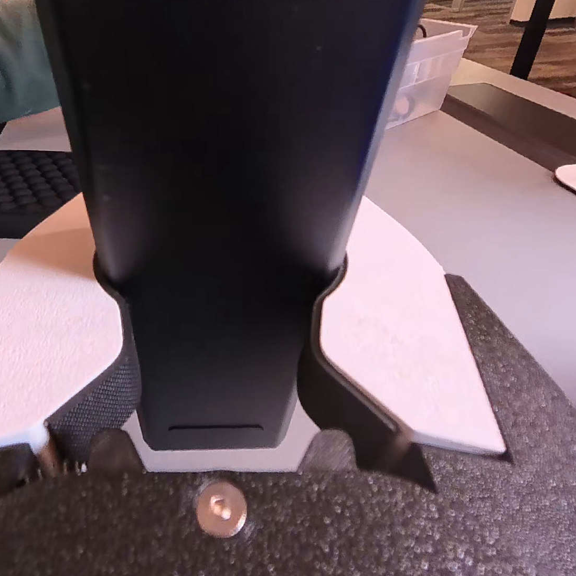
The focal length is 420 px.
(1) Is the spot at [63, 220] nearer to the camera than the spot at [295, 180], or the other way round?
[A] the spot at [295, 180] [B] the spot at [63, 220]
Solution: A
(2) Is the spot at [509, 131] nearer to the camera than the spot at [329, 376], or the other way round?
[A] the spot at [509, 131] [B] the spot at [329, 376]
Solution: B
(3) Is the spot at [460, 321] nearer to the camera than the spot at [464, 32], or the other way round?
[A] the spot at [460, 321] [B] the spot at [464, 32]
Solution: A
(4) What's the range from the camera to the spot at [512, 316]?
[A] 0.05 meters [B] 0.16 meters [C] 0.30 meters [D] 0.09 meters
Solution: C
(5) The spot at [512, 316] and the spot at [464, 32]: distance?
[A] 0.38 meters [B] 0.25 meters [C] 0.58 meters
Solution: A
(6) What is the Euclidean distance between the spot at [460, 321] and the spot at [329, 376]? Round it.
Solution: 0.03 meters
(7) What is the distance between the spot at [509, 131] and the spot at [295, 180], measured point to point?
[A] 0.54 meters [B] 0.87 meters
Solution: A
